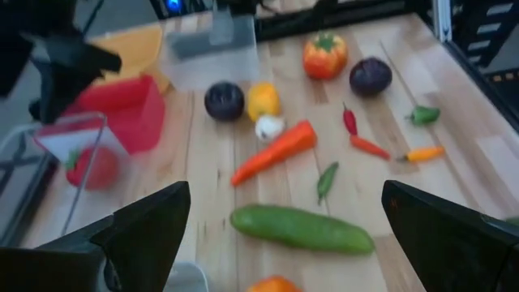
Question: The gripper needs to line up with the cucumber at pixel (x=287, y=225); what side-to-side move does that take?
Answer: About 0.7 inches to the right, I think.

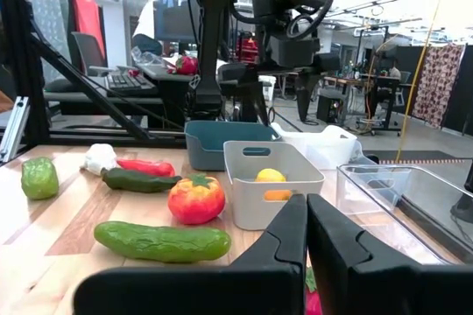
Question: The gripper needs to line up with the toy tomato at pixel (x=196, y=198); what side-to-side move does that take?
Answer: About 4.8 inches to the left, I think.

